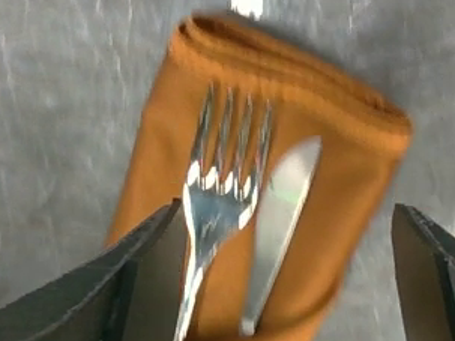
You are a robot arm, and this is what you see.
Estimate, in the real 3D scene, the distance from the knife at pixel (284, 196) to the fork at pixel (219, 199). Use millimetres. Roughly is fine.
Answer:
23 mm.
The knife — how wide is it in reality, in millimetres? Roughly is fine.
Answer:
13 mm.
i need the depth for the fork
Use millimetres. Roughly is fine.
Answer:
206 mm.
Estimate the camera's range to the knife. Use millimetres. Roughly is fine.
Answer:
204 mm.
